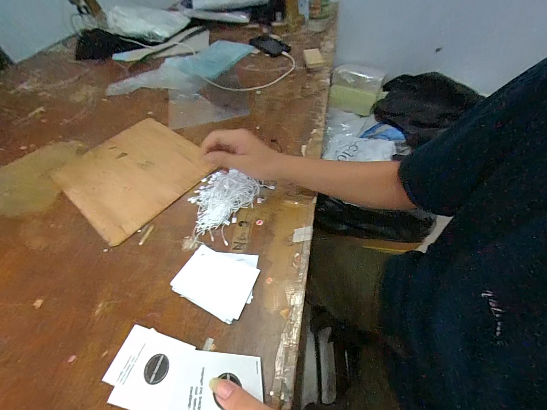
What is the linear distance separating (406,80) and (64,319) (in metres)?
1.44

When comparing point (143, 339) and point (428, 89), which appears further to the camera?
point (428, 89)

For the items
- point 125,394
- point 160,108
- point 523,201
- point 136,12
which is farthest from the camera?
point 136,12

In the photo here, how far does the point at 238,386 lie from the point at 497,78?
1.59 metres

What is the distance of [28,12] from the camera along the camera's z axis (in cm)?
109.3

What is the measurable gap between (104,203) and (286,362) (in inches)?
16.40

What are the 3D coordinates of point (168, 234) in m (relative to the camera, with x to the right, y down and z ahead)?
(-0.176, 0.049, 0.397)

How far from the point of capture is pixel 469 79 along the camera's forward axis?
1092mm

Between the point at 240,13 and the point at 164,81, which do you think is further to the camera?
the point at 240,13

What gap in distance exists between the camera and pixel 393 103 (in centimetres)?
111.8

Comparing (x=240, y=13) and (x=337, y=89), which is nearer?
(x=240, y=13)

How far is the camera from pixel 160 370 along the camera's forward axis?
274 mm

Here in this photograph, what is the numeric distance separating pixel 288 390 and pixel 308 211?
0.800ft

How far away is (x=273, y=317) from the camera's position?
307 mm

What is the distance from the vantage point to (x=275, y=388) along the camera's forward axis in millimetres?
263

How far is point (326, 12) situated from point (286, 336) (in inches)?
39.03

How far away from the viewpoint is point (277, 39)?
2.926 feet

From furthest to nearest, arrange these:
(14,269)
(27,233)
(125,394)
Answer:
(27,233) → (14,269) → (125,394)

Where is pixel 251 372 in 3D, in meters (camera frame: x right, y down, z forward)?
(-0.023, 0.177, 0.250)

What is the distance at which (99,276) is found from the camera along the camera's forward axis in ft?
1.18

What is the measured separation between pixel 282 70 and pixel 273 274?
0.62 metres

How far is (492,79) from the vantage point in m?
1.11

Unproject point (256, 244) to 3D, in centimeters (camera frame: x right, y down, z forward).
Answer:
(-2.6, 6.2, 37.3)
